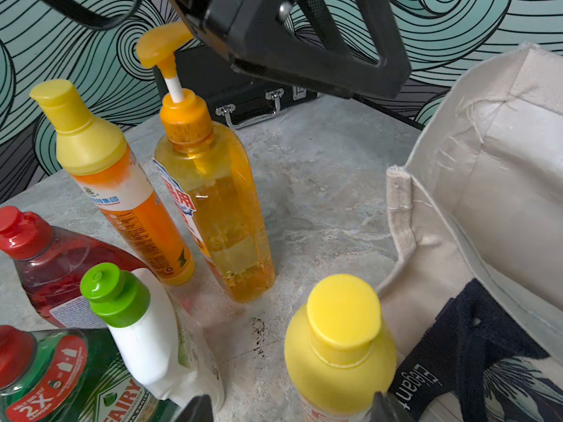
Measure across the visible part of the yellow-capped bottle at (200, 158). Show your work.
Actual size ≈ 26.3 cm
Endpoints: (143, 35), (263, 292)
Size in pixels = sqrt((263 - 143)^2 + (292 - 35)^2) = 284 px
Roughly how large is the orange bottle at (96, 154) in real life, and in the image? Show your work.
Actual size ≈ 23.3 cm
Endpoints: (37, 85), (194, 269)
Size in pixels = sqrt((194 - 37)^2 + (269 - 85)^2) = 242 px
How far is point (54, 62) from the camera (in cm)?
52.2
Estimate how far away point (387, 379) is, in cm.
13.4
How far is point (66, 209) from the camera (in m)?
0.494
